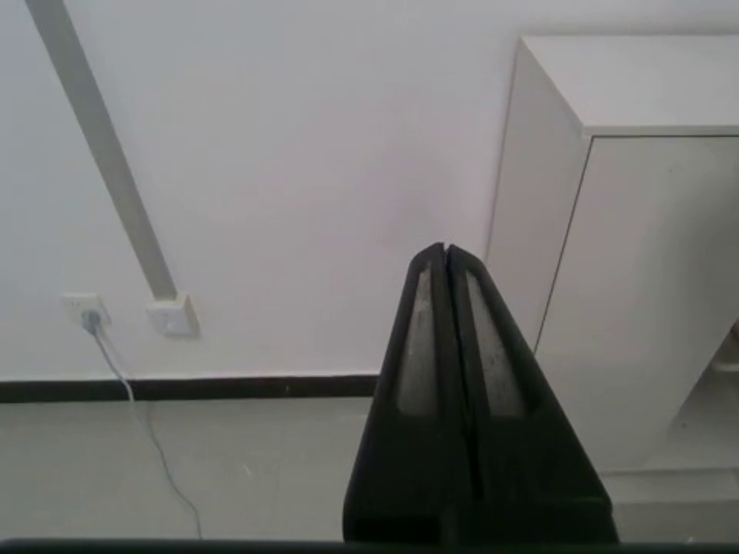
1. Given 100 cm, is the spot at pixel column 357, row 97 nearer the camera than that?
Yes.
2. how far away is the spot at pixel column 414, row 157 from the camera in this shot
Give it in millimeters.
855
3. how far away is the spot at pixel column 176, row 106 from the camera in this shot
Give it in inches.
31.9
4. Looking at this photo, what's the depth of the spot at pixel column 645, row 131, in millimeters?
477
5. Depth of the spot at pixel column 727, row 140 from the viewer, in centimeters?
48.6
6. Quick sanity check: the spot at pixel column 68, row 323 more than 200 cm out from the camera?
No.
